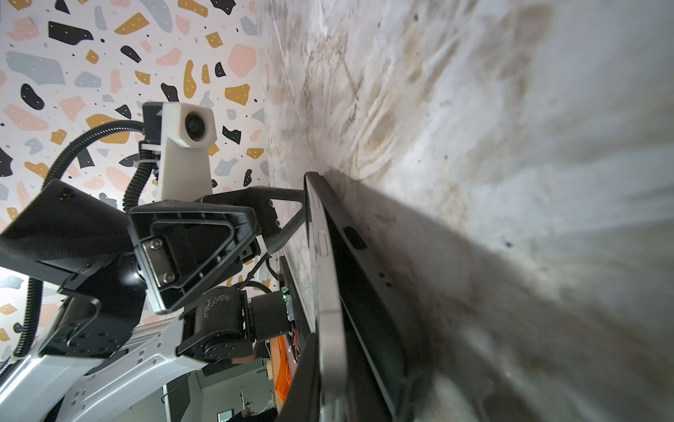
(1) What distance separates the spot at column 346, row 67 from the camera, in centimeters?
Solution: Approximately 12.8 cm.
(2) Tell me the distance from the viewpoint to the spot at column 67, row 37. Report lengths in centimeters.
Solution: Looks like 40.8 cm.
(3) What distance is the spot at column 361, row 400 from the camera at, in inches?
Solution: It's roughly 2.4 in from the lens.
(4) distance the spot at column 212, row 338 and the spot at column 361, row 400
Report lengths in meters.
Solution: Roughly 0.311 m.
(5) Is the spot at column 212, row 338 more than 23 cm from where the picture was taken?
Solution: Yes.
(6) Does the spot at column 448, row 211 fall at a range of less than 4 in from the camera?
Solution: Yes.
